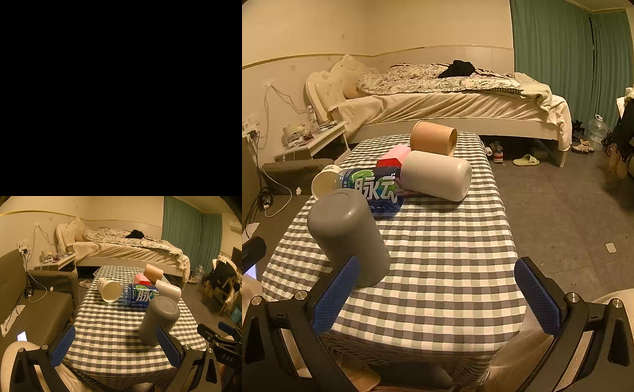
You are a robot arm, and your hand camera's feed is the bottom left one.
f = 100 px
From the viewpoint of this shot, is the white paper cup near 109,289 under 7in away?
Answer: no
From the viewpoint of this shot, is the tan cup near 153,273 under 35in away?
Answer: yes
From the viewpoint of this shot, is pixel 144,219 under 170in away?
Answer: yes
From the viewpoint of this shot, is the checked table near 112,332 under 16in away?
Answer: yes
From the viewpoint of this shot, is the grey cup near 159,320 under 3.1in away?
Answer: no
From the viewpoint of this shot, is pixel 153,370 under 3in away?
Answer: no
